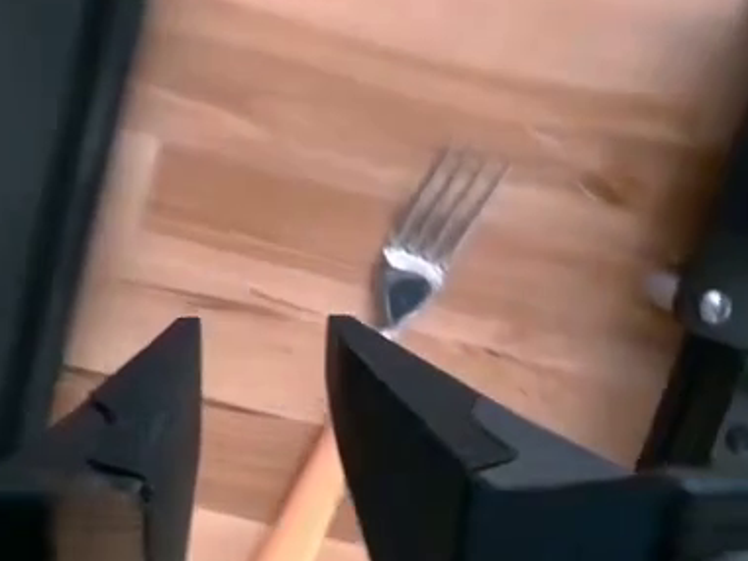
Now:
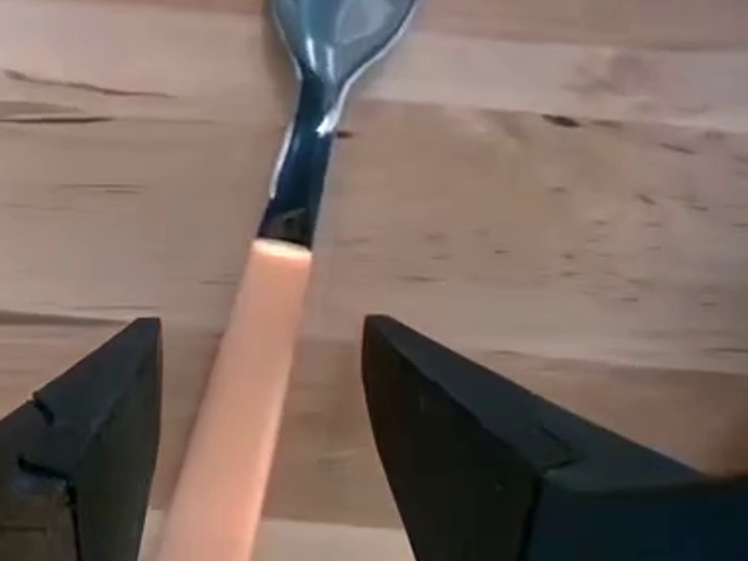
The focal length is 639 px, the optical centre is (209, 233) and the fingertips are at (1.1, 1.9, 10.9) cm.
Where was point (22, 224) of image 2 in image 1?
[240, 359]
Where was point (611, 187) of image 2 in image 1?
[507, 383]
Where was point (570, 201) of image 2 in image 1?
[489, 385]
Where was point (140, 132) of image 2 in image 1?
[305, 327]
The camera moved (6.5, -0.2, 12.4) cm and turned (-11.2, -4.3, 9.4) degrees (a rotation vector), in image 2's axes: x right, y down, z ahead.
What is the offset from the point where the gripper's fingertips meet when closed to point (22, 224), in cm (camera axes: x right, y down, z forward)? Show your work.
In image 1: (240, 359)
Lens distortion: small
With the camera's turn undone = (240, 359) rotated by (11.2, 4.3, -9.4) degrees = (297, 223)
Parallax in x = 297 - 22 = 275 px
Pixels from centre = 297 - 209 = 88 px
Depth = (focal length * move right - pixels from centre * move ahead) / parallax = (639 * 6.5 - 88 * 12.4) / 275 = (4153.5 - 1091.2) / 275 = 3062.3 / 275 = 11.1 cm
Right of the camera = (x - centre x) * depth / focal length = (22 - 209) * 11.1 / 639 = -3.2 cm
Down from the camera = (y - centre y) * depth / focal length = (224 - 233) * 11.1 / 639 = -0.2 cm
From the fingertips = (right, down, depth) - fingertips = (-3.2, -0.2, 11.1) - (1.1, 1.9, 10.9) = (-4.3, -2.1, 0.2) cm
Between the fingers? no
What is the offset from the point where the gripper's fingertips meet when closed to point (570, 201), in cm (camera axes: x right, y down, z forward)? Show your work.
In image 1: (489, 385)
Lens distortion: small, but the parallax is too slight for a reliable depth
Estimated depth ~ 10.6 cm
Right of the camera = (x - centre x) * depth / focal length = (570 - 209) * 10.6 / 639 = 6.0 cm
Down from the camera = (y - centre y) * depth / focal length = (201 - 233) * 10.6 / 639 = -0.5 cm
From the fingertips = (right, down, depth) - fingertips = (6.0, -0.5, 10.6) - (1.1, 1.9, 10.9) = (4.9, -2.4, -0.3) cm
Between the fingers? no
